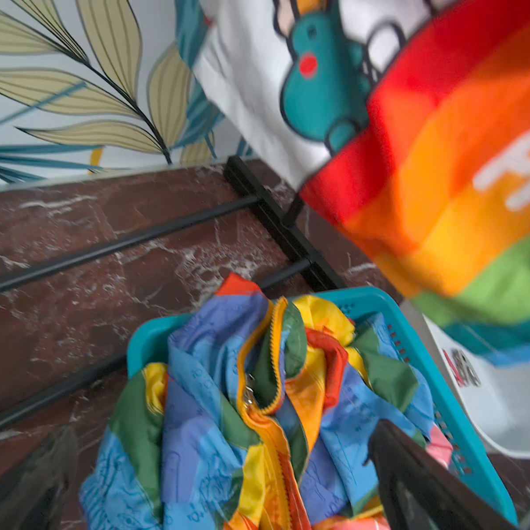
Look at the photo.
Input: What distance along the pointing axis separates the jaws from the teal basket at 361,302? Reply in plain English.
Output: Depth-wise, along the approach, the teal basket at 361,302 lies in front of the fingers by 28.3 centimetres.
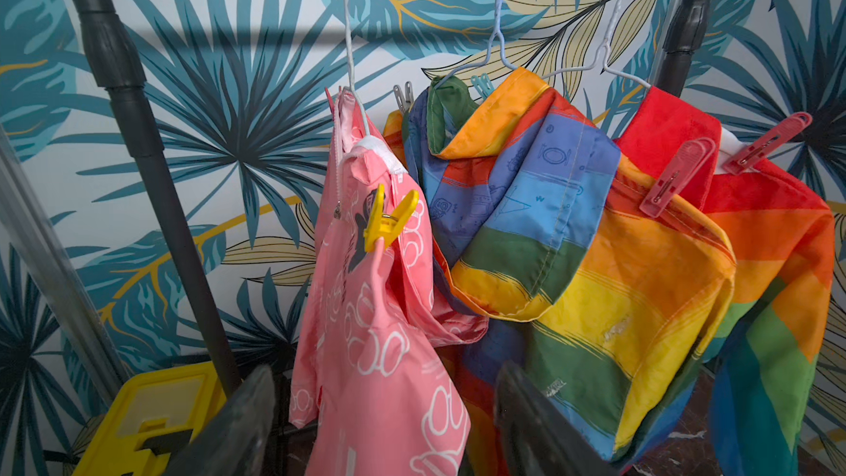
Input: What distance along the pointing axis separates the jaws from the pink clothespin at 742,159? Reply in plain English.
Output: Depth-wise, along the approach, the pink clothespin at 742,159 lies in front of the fingers by 19.5 centimetres.
